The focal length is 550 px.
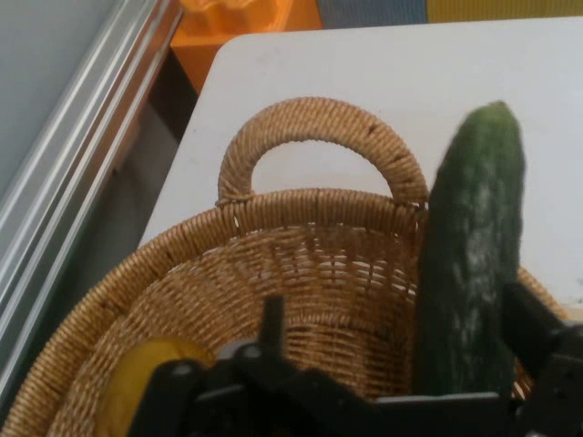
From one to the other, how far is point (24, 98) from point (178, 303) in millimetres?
270

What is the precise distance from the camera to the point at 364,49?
1.464ft

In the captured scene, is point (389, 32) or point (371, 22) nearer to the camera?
point (389, 32)

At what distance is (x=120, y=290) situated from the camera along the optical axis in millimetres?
305

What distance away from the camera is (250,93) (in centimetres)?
45.1

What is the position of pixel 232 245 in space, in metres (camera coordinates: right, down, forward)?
(-0.035, 0.016, 0.323)

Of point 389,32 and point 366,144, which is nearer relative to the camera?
point 366,144

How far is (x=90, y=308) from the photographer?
0.296 m

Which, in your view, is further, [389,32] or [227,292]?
[389,32]

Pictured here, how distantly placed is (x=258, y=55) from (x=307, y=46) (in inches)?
1.70

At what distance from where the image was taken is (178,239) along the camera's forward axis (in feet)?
1.026

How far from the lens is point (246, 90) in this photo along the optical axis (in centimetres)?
45.4

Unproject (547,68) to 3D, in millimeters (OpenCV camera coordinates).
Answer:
(180, -105, 392)

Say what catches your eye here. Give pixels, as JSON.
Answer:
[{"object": "handle", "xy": [314, 119]}]

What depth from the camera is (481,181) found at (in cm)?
16.7

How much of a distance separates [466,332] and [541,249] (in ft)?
0.615

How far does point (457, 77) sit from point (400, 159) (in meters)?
0.181

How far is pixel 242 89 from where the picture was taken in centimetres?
45.6
